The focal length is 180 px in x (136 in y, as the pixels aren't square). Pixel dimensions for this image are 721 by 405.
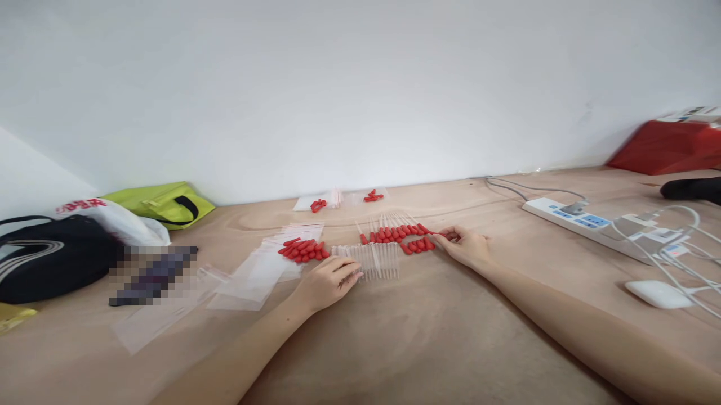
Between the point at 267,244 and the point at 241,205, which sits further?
the point at 241,205

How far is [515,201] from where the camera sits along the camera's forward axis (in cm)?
52.2

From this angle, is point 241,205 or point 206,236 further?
point 241,205

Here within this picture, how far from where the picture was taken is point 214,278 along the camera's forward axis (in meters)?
0.353

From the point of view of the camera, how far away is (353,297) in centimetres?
29.4

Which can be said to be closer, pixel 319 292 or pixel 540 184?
pixel 319 292

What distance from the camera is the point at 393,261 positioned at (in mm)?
348

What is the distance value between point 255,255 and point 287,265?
3.83 inches

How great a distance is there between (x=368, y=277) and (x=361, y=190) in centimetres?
38.7

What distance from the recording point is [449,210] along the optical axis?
497mm

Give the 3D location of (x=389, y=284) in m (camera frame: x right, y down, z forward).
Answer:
(0.036, 0.189, 0.308)

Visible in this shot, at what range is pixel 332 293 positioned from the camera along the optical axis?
10.35 inches

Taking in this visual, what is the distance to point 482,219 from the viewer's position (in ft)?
1.497

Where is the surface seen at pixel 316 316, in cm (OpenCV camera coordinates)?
(-7.9, 22.9, 26.9)

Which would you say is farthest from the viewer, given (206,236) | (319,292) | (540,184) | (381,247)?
(540,184)

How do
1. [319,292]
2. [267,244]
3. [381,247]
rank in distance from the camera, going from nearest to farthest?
[319,292] → [381,247] → [267,244]

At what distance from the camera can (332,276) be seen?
265 millimetres

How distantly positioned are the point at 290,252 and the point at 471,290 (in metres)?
0.352

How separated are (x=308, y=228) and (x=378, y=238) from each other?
19.0cm

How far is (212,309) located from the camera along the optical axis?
0.301m

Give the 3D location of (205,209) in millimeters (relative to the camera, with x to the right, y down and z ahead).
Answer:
(-555, 30, 602)

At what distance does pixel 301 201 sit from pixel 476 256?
1.725 ft

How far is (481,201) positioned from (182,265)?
82.2 cm
